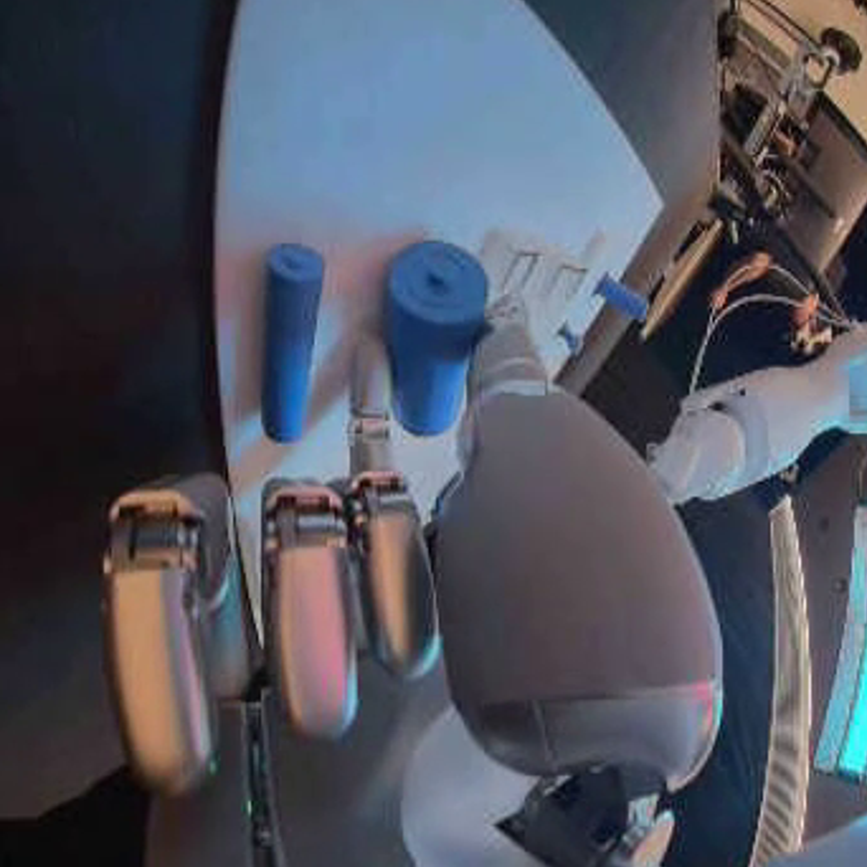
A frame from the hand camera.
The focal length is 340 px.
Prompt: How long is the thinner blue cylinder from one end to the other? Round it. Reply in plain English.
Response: Looks like 5 cm.

